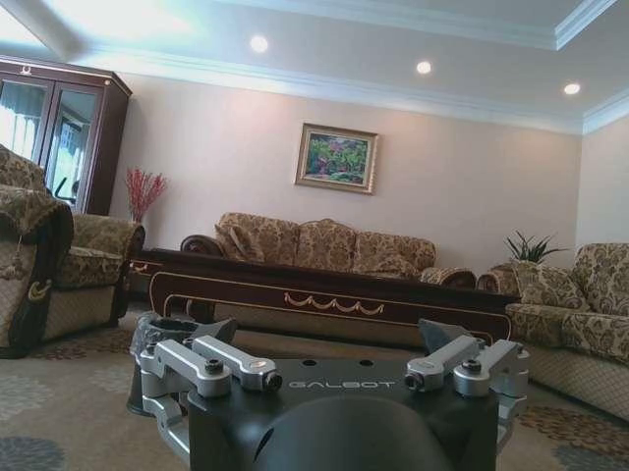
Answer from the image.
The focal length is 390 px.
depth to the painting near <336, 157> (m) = 3.96
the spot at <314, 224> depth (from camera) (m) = 3.67
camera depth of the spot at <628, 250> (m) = 2.40
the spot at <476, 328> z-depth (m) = 1.78
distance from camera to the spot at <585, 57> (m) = 3.16
